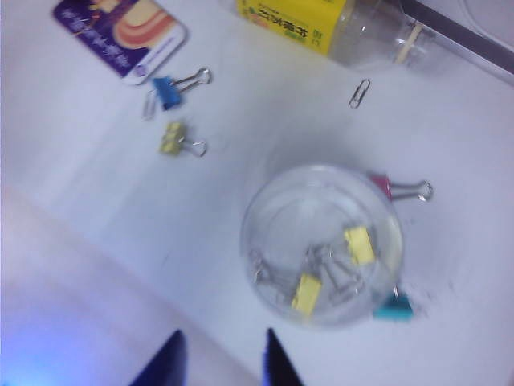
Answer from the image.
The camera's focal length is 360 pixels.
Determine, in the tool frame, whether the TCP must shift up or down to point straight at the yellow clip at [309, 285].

Down

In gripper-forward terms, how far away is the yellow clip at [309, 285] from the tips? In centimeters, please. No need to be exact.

14 centimeters

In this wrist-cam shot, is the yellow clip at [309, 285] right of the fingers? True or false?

True

